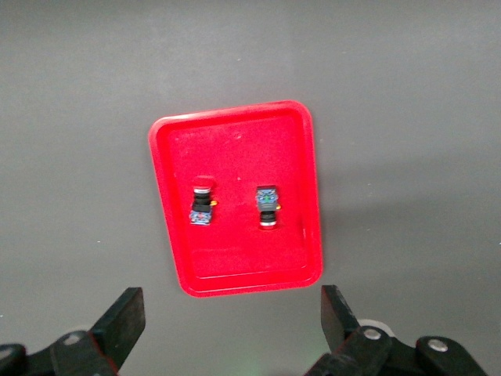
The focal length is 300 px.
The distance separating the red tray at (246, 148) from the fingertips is 383 millimeters.
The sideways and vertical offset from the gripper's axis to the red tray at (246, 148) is 2 millimeters left and 104 millimeters up.
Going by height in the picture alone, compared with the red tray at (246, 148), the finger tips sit lower.
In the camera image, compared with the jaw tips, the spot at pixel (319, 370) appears lower.
